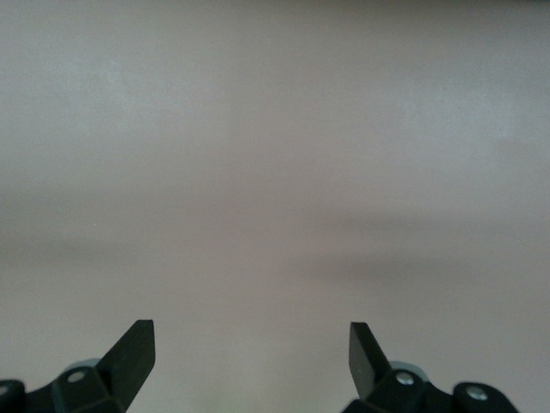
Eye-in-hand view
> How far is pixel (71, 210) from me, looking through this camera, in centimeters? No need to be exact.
57 centimeters
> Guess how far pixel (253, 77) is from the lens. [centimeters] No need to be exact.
54 centimeters
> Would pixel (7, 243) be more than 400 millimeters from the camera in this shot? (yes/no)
Yes
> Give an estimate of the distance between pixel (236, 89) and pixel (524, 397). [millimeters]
831 millimeters
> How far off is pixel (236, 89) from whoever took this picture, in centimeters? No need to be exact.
54 centimeters
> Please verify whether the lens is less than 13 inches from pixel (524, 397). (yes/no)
No
